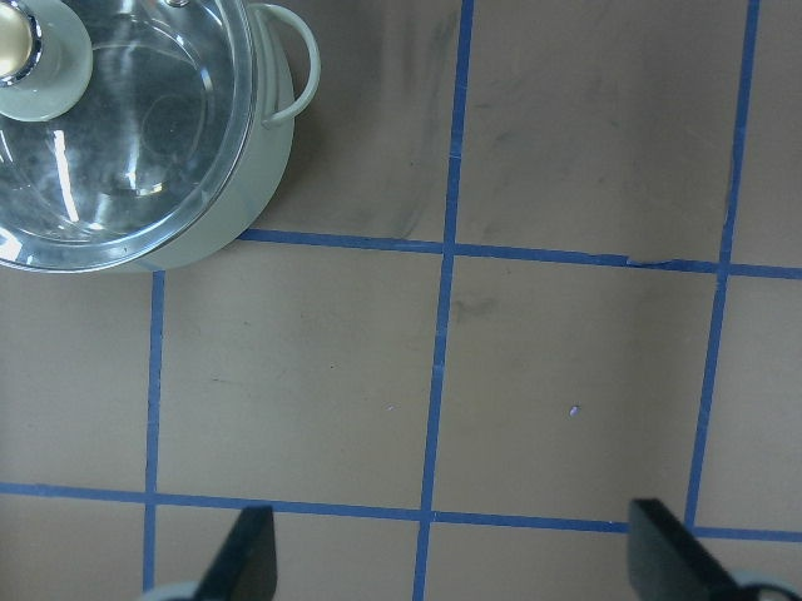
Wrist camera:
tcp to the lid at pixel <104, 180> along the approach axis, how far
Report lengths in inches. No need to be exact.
The forward offset of the lid at pixel <104, 180> from the gripper's fingertips along the tool axis is 9 inches.
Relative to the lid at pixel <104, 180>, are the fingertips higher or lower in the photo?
The fingertips are lower in the photo.
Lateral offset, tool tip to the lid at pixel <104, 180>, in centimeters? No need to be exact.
The side offset from the fingertips to the lid at pixel <104, 180> works out to 21 centimeters left.
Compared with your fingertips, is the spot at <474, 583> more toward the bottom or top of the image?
The spot at <474, 583> is closer to the bottom edge than the fingertips.
